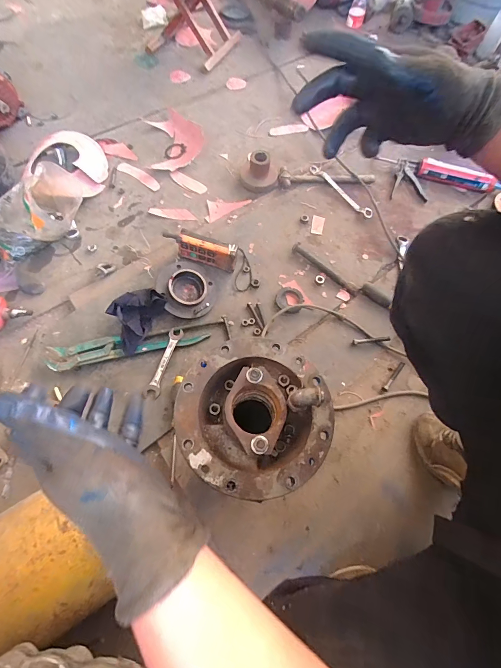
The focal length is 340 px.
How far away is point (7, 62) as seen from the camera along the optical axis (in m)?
1.267

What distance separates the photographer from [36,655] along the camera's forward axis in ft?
1.340

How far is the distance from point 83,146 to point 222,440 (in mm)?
1011

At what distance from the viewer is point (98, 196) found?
999mm

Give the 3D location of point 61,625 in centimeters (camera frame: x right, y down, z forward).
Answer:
(-27.5, 42.4, 48.9)

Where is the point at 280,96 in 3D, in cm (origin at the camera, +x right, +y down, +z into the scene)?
(11.1, -87.9, 124.7)

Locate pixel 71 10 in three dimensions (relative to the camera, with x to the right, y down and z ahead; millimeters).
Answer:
(-738, -1332, 1385)

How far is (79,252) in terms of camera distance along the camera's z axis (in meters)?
0.927

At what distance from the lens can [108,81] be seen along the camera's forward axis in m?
1.198

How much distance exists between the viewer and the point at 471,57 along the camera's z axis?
1.501 metres

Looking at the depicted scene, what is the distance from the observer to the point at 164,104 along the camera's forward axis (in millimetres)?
1203

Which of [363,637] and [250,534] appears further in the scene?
[250,534]

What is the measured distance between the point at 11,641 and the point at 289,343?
2.307 feet

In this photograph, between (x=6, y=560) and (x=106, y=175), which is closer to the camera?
(x=6, y=560)

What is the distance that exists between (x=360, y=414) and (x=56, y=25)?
1.846 metres

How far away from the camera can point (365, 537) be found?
691 mm

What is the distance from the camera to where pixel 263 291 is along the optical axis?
35.36 inches

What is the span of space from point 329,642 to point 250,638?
0.406 feet

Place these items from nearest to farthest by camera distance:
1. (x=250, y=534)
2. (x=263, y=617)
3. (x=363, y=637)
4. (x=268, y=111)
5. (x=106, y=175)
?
(x=263, y=617)
(x=363, y=637)
(x=250, y=534)
(x=106, y=175)
(x=268, y=111)

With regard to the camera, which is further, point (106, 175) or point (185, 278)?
point (106, 175)

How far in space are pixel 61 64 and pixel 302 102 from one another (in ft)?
4.667

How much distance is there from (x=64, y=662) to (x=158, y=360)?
0.516 meters

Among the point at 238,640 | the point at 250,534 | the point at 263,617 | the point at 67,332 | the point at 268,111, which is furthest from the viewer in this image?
the point at 268,111
